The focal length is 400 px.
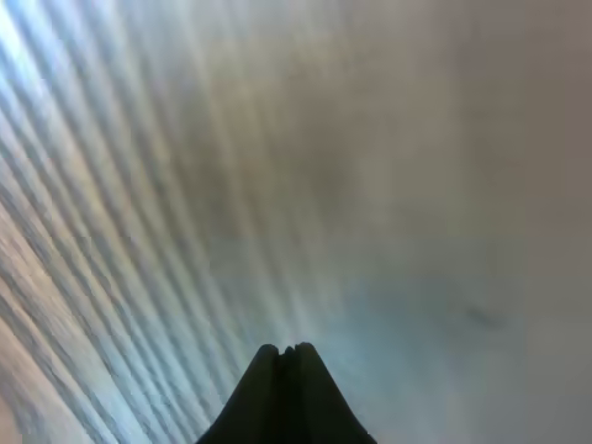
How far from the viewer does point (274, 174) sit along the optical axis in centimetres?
10.9

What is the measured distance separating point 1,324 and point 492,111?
15.4 cm

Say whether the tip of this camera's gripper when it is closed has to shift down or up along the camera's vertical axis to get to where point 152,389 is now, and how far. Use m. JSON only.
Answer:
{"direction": "down", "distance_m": 0.023}

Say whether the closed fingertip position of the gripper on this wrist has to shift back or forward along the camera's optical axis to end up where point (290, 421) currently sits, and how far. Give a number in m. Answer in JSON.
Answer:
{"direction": "back", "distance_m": 0.024}

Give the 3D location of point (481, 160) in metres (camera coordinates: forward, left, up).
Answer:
(0.116, -0.054, 0.018)

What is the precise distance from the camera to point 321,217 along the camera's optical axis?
0.117 m

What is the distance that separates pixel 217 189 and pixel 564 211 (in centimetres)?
10.9

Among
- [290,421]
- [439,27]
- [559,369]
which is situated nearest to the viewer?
[290,421]

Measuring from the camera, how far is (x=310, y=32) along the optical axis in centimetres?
9.6

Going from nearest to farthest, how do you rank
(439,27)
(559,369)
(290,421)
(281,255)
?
(290,421), (439,27), (281,255), (559,369)

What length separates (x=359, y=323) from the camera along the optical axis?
0.135 m

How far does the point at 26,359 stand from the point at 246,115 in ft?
0.335

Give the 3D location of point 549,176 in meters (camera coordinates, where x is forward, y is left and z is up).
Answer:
(0.122, -0.077, 0.014)

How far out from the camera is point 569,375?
0.162 meters

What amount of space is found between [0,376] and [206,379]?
0.211 feet

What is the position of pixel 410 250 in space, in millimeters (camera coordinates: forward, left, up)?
(126, -36, -9)

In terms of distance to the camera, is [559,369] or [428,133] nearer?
[428,133]

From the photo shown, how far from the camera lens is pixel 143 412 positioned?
13.8 cm

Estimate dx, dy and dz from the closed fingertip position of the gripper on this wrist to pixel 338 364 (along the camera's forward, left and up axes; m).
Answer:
(0.046, -0.017, -0.016)

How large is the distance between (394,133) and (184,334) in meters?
0.088

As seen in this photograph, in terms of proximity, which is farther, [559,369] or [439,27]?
[559,369]

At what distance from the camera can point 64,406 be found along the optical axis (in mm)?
132

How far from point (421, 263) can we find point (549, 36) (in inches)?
2.80

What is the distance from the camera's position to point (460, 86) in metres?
0.107

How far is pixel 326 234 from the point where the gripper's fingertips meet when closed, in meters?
0.040

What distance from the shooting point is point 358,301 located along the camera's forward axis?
131 mm

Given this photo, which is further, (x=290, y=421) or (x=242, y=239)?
(x=242, y=239)
